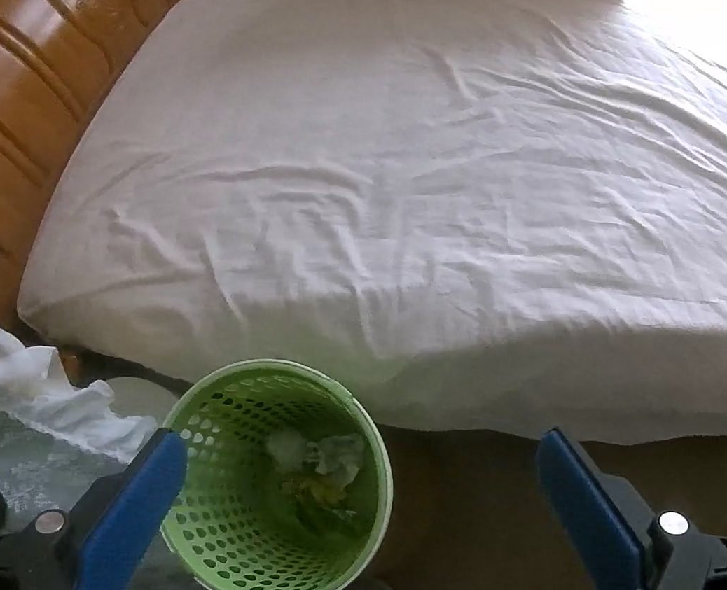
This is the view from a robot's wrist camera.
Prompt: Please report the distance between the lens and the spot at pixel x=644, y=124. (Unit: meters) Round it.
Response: approx. 0.53 meters

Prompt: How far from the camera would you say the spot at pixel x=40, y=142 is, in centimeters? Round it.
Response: approx. 66 centimeters

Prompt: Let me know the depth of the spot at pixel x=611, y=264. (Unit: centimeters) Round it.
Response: approx. 44 centimeters

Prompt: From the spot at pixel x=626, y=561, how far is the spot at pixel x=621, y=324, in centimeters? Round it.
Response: approx. 41 centimeters

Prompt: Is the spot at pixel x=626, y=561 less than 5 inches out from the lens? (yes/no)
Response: yes

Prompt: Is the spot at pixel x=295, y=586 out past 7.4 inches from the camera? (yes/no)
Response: yes

